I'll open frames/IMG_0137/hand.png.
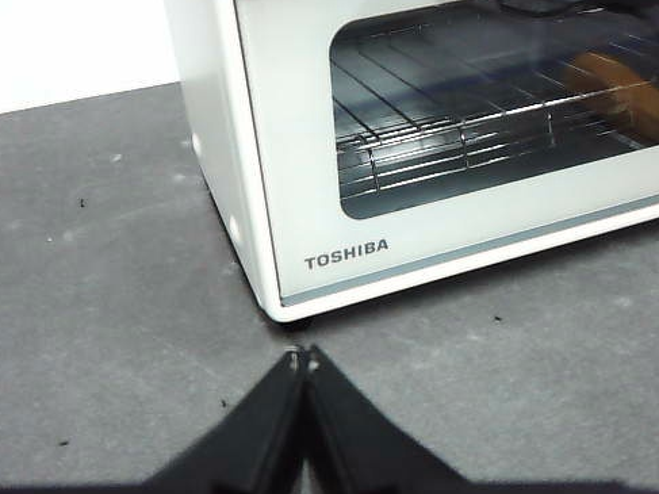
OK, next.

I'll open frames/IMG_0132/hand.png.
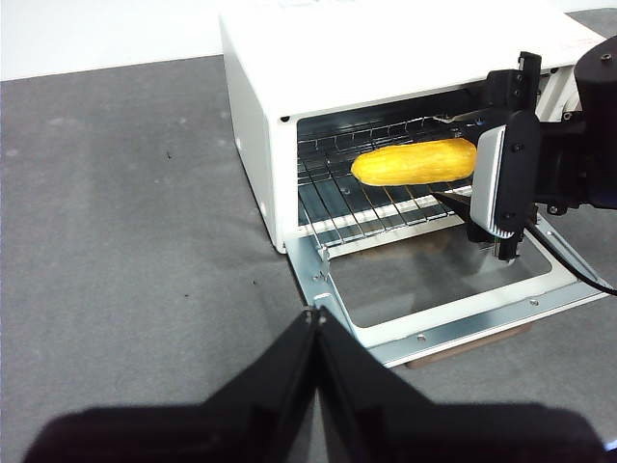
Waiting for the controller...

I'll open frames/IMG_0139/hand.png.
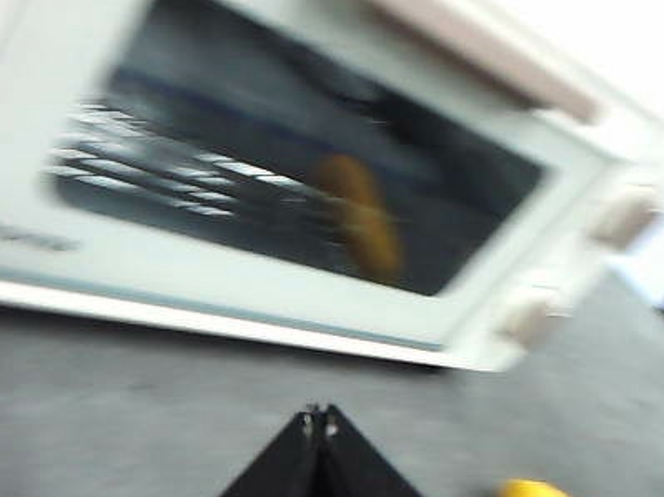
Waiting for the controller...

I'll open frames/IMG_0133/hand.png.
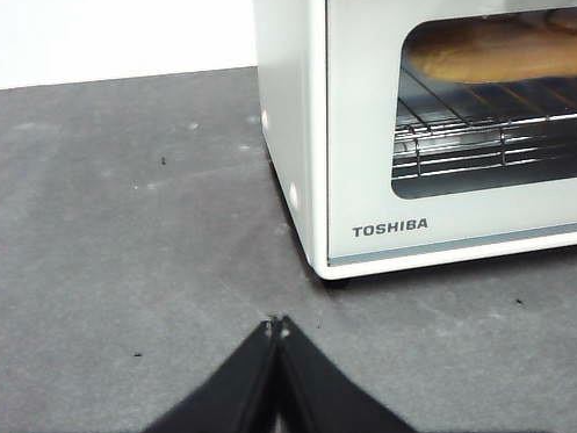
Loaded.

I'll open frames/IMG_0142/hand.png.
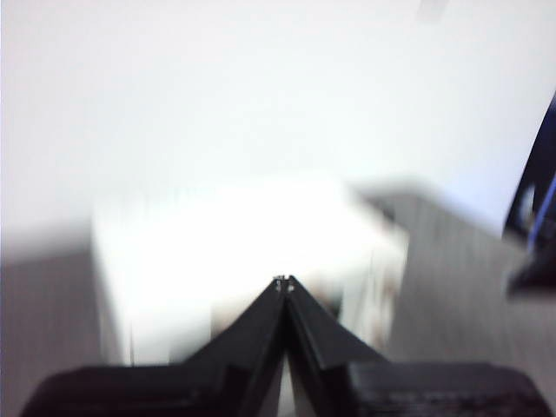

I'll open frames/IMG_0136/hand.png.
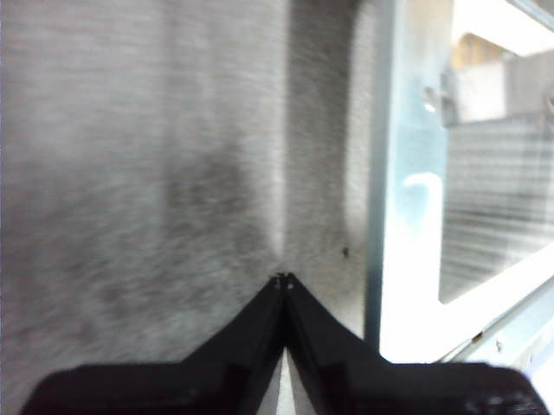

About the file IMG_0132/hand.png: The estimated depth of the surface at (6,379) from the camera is 40.3 cm.
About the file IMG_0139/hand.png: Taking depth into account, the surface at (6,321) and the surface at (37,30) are 13.3 cm apart.
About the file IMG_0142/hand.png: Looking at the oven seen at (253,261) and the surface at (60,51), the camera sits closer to the oven seen at (253,261).
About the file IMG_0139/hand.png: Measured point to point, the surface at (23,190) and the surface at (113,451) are 10.3 cm apart.
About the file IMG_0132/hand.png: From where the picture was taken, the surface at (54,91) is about 73.5 cm away.
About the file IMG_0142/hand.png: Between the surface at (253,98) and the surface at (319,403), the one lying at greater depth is the surface at (253,98).
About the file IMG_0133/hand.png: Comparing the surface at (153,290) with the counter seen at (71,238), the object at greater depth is the counter seen at (71,238).
